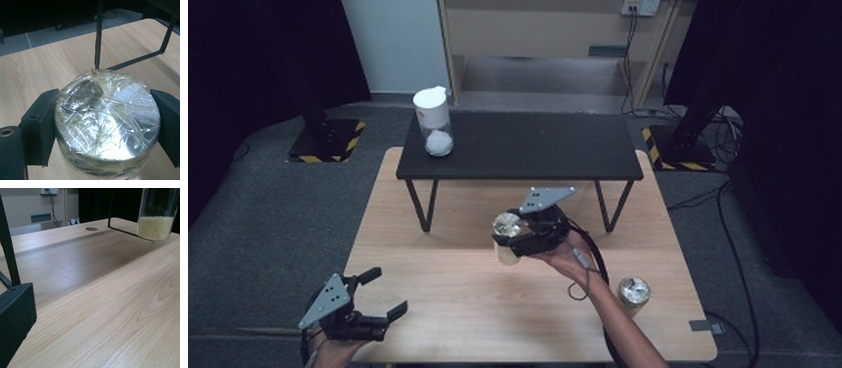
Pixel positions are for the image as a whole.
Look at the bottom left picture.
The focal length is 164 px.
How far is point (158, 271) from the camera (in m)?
0.45
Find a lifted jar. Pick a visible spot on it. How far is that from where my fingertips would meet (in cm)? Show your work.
Where the fingertips would meet: at (109, 289), depth: about 11.4 cm
Lifted jar: at (155, 216), depth: about 32.7 cm
Forward = object depth - fingertip depth = 32.7 - 11.4 = 21.3 cm
Right of the fingertips: about 11.1 cm
Down from the fingertips: about -13.1 cm
Straight-line distance = sqrt(forward^2 + right^2 + down^2) = sqrt(21.3^2 + 11.1^2 + (-13.1)^2) = 27.4 cm
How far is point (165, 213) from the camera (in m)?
0.32
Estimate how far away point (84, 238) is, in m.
0.65
